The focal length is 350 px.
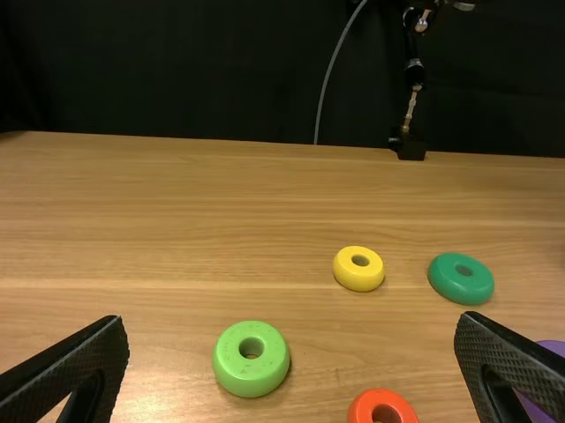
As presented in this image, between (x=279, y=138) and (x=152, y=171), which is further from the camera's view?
(x=279, y=138)

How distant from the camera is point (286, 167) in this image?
0.530m

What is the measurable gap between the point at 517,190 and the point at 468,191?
88 mm

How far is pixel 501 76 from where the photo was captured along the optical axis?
2.221 ft

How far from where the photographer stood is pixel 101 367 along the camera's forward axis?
6.9cm

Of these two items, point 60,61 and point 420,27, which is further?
point 60,61

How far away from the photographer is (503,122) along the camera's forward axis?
0.725 meters

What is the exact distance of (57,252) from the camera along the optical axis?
0.327 meters

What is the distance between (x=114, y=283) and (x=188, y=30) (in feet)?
1.530

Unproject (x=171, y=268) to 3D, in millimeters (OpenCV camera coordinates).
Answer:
(-107, 55, 323)

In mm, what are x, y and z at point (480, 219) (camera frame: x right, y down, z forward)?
(253, 13, 445)

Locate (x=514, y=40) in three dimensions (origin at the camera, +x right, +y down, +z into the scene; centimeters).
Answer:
(43.2, -31.9, 64.5)

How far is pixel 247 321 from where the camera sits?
25.4cm

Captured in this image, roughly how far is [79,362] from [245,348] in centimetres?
19.0

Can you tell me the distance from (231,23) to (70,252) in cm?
45.4

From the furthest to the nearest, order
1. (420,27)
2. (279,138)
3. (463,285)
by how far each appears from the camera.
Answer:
1. (279,138)
2. (420,27)
3. (463,285)

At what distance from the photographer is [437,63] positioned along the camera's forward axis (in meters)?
0.660

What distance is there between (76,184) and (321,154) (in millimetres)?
365

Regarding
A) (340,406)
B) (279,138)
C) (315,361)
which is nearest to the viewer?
(340,406)

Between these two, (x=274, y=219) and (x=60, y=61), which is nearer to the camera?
(x=274, y=219)

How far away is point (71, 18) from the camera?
566 millimetres

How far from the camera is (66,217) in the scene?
1.236ft

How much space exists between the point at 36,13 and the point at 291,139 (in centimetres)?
47.6
